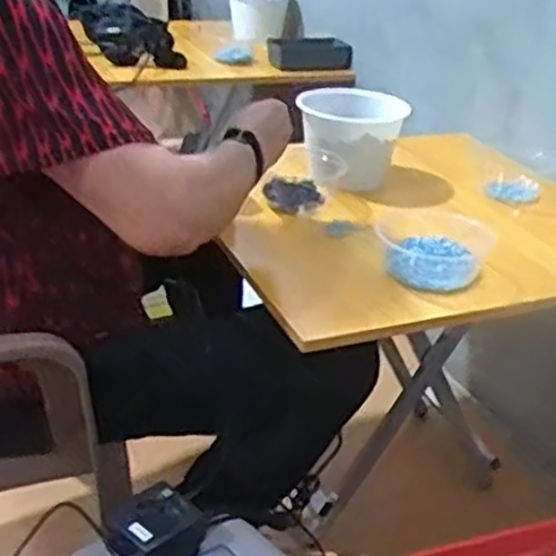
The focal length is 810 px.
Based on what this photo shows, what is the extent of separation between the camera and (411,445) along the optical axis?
4.523 ft

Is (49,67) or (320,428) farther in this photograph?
(320,428)

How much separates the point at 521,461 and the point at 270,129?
749 millimetres

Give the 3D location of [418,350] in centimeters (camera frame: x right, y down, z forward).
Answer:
(19.7, 10.2, 112.4)

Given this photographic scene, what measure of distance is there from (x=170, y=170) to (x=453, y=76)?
2.876 ft

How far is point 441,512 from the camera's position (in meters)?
1.371

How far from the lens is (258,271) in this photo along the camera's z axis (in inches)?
45.46

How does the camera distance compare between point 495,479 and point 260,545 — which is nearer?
point 260,545

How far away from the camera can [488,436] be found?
1.434m

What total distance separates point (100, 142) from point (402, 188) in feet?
1.807

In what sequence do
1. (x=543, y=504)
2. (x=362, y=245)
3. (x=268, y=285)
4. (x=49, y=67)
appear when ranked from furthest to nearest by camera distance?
(x=543, y=504) → (x=268, y=285) → (x=362, y=245) → (x=49, y=67)

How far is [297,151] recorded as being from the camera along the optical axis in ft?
4.006

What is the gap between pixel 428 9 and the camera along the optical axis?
1545 mm

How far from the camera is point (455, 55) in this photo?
1.467m

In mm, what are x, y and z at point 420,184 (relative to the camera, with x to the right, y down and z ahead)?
(213, -137, 1212)

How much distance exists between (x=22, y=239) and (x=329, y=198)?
460 millimetres

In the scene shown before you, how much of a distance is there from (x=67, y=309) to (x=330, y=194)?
411mm

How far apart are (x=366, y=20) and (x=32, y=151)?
110.0cm

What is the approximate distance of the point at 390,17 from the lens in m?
1.657

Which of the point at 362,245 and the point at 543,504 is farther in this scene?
the point at 543,504

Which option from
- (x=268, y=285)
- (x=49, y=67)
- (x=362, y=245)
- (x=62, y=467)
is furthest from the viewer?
(x=268, y=285)

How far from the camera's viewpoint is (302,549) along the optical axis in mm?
1149

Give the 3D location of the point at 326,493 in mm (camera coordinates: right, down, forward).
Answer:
(70, 316, 1170)
